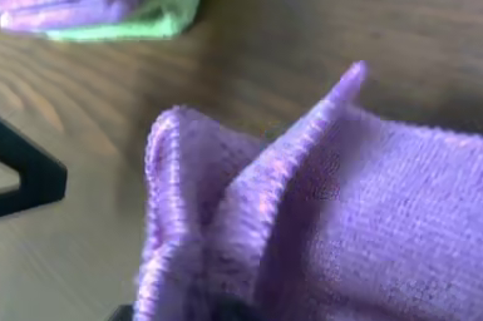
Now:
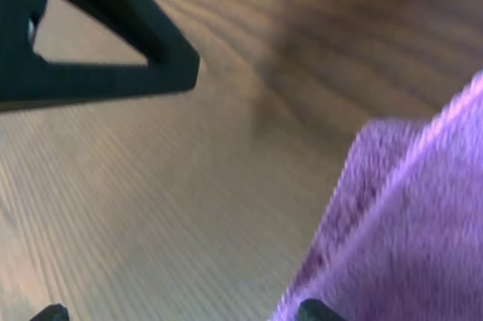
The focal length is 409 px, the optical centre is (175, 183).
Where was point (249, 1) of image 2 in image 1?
[95, 66]
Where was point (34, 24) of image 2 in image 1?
moved
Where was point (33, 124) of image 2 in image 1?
out of view
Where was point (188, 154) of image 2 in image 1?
[53, 211]
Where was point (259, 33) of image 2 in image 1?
[103, 94]
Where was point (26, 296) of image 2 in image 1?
out of view
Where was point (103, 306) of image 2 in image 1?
out of view
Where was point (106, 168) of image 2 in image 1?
out of view
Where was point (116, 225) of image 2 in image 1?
out of view
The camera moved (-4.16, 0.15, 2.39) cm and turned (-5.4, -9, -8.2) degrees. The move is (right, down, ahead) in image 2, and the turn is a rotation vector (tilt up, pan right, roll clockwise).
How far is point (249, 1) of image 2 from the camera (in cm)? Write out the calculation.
Same point in image 1: (95, 66)
Lens distortion: small
With the camera's turn undone = (95, 66) rotated by (5.4, 9, 8.2) degrees = (179, 19)
Parallax in x = 179 - 249 = -70 px
Pixels from centre = 179 - 175 = 4 px
Depth = (focal length * move right - pixels from centre * move ahead) / parallax = (409 * (-4.16) - 4 * 2.39) / (-70) = (-1701.44 - 9.56) / (-70) = -1711 / (-70) = 24.4 cm
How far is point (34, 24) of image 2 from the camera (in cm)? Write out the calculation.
Same point in image 1: it moved, so can't triangulate
Depth: about 10.4 cm
